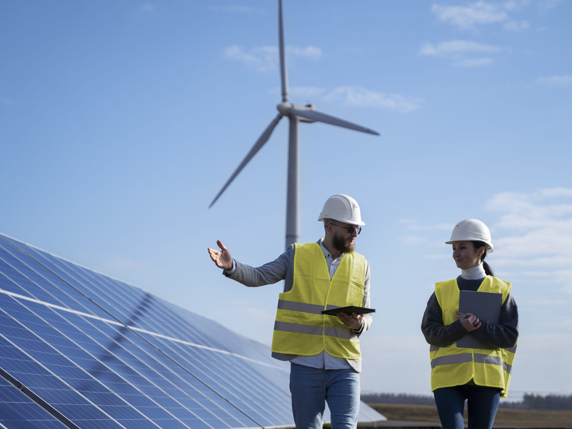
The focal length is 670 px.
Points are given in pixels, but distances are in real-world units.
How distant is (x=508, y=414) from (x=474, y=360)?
41.3 meters

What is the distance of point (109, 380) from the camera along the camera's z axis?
11.0m

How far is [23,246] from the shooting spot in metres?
17.5

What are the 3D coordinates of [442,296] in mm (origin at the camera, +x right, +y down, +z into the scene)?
(1646, 869, 7110)

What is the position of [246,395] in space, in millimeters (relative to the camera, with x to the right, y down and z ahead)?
(-999, 4584, 16915)

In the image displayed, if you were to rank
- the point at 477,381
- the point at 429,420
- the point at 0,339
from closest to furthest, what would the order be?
1. the point at 477,381
2. the point at 0,339
3. the point at 429,420

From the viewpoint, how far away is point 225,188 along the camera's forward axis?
99.8 feet

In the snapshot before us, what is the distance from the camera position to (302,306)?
257 inches

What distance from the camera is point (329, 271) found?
22.0 feet

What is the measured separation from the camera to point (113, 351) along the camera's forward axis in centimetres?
1275

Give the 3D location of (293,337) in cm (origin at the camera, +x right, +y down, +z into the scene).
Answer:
(7, 118, 643)

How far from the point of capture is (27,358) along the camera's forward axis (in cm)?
963

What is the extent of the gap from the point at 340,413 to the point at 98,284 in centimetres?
1425

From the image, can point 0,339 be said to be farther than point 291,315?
Yes

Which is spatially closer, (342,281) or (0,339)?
(342,281)

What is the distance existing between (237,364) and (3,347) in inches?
487

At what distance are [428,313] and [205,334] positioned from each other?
16.8 metres

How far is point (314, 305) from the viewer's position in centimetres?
653

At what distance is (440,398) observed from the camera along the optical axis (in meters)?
6.60

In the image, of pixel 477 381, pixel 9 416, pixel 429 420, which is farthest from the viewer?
pixel 429 420

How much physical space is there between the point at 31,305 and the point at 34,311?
10.9 inches

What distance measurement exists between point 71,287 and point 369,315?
431 inches

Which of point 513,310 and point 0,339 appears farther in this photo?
point 0,339
